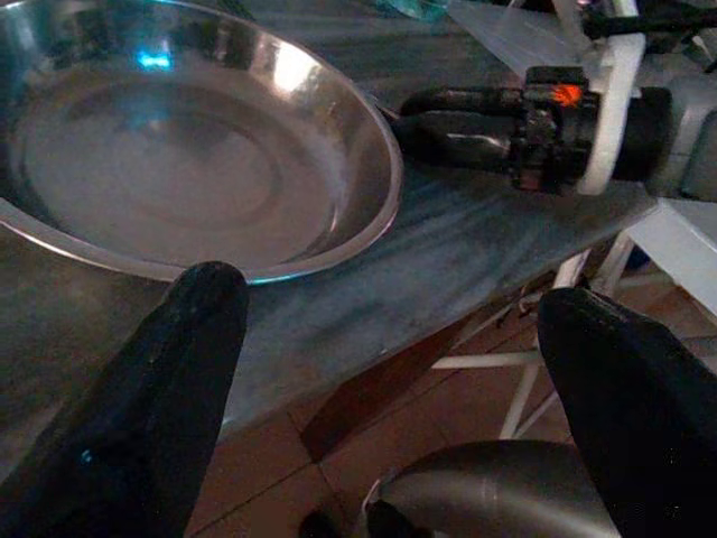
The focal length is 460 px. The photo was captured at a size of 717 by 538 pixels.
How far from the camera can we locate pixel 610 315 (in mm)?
81

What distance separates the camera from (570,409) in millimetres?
87

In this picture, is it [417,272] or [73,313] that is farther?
[417,272]

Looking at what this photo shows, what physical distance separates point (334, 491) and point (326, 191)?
0.752m

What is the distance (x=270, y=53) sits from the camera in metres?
0.217

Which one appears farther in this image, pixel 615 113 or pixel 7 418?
pixel 615 113

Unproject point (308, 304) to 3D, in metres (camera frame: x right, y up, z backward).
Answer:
(-0.020, -0.014, -0.169)

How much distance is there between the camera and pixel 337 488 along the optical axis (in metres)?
0.820

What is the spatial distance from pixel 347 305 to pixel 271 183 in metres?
0.066

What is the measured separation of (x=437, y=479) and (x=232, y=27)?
425 mm

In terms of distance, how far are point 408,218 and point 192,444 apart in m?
0.166

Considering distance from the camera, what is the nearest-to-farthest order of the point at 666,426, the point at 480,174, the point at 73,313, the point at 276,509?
the point at 666,426 < the point at 73,313 < the point at 480,174 < the point at 276,509

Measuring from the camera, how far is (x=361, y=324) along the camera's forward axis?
0.173m

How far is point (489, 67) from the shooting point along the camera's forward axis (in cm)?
41.3

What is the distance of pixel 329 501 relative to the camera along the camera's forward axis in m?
0.802

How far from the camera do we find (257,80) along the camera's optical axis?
219mm

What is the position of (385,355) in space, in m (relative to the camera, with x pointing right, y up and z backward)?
(0.010, -0.035, -0.178)

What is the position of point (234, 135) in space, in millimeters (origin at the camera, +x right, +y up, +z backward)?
(-58, 60, -206)

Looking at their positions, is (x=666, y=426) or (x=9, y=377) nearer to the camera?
(x=666, y=426)

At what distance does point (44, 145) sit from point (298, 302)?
0.357 ft

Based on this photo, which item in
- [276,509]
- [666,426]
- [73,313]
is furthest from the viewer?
[276,509]

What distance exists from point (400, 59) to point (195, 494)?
0.336 meters

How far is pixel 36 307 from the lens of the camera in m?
0.132
